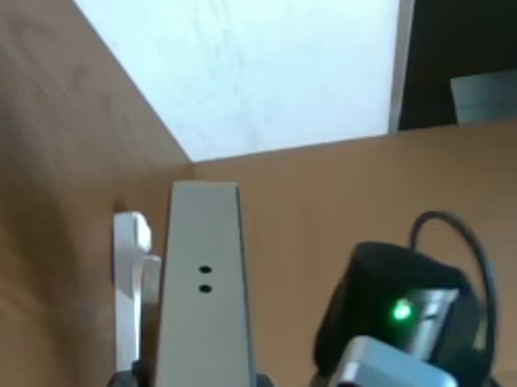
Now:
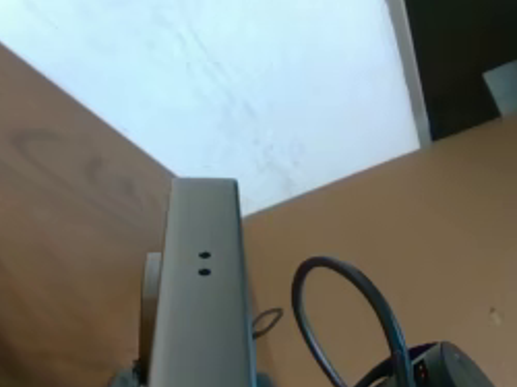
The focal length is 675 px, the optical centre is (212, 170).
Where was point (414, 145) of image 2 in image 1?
[382, 130]
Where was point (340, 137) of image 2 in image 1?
[316, 105]
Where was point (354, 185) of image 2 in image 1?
[316, 154]
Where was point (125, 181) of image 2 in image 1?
[103, 95]
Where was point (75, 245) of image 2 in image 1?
[48, 145]
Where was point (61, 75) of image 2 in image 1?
out of view
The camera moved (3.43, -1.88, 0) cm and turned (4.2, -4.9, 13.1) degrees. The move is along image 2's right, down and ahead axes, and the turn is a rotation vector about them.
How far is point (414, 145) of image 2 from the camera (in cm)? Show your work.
Match in image 1: (382, 130)
Lens distortion: small
Without the rotation = (382, 130) rotated by (-4.2, 4.9, -13.1) degrees = (435, 134)
Parallax in x = 435 - 414 = 21 px
Pixels from centre = 435 - 212 = 223 px
Depth = (focal length · move right - pixels from centre · move ahead) / parallax = (675 · 3.43 - 223 · 0) / 21 = (2315.25 - 0) / 21 = 2315.25 / 21 = 110.2 cm
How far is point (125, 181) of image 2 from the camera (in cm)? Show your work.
Match in image 1: (103, 95)
Lens distortion: small
Without the rotation = (103, 95) rotated by (-4.2, 4.9, -13.1) degrees = (153, 165)
Parallax in x = 153 - 125 = 28 px
Pixels from centre = 153 - 212 = -59 px
Depth = (focal length · move right - pixels from centre · move ahead) / parallax = (675 · 3.43 - (-59) · 0) / 28 = (2315.25 - 0) / 28 = 2315.25 / 28 = 82.7 cm
